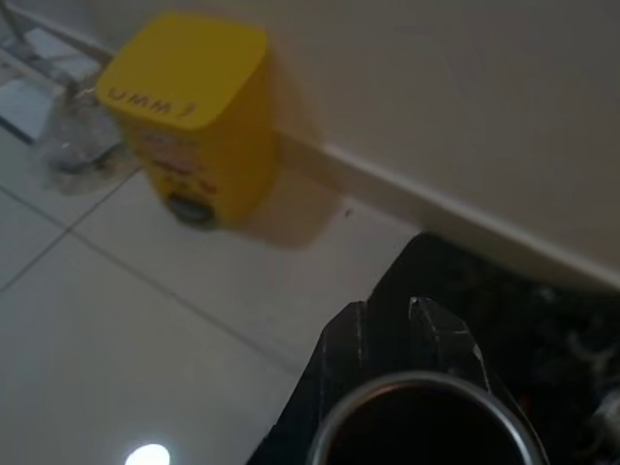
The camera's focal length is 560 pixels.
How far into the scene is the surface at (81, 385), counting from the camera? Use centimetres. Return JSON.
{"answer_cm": 85.0}
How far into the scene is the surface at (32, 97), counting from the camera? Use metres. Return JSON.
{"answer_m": 1.190}
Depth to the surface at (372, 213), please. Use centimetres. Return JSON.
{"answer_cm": 95.1}
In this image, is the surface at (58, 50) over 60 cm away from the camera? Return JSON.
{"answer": true}
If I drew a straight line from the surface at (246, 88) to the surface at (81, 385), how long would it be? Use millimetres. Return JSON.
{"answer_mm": 507}
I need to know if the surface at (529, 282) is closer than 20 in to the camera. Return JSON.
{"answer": false}
